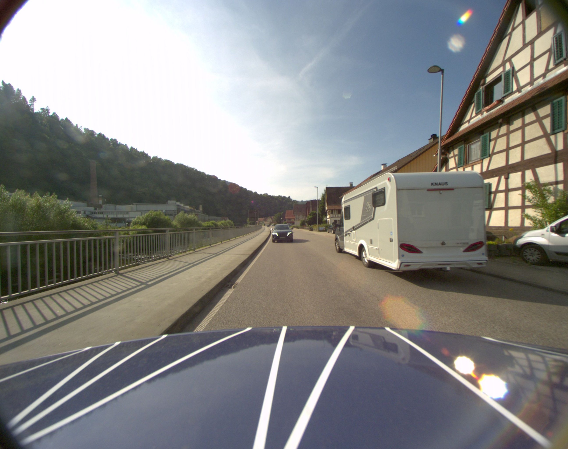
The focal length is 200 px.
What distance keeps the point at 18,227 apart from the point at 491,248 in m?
43.2

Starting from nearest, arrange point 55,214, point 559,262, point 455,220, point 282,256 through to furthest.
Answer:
point 455,220
point 559,262
point 282,256
point 55,214

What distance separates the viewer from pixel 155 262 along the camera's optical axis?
23.3 feet

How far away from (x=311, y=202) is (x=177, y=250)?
6209 cm

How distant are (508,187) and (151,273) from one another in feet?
29.4

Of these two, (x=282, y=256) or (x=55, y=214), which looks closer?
(x=282, y=256)

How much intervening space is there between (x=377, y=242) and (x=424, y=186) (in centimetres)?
232

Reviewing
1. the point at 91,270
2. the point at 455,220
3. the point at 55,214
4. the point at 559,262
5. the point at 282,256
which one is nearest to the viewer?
the point at 455,220

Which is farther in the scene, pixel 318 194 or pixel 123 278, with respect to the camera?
pixel 318 194

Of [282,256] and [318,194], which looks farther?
[318,194]

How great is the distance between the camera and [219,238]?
1436cm

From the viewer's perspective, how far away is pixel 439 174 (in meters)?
3.81

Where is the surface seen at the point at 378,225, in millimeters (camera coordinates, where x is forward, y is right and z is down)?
(5632, 2636, -46)

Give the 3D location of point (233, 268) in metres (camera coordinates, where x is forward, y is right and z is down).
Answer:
(7.16, -1.85, 1.49)

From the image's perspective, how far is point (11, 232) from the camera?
24.3m

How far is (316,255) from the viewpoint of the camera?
10863 mm

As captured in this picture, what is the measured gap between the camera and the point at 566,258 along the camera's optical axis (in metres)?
5.18

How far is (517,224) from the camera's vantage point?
12.2ft

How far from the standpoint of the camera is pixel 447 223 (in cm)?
369

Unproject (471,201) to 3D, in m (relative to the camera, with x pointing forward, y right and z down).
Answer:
(3.70, 3.46, -0.46)

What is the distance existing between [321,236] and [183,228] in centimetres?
6766

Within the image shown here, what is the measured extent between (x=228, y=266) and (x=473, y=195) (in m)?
6.89

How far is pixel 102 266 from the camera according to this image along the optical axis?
5043 mm
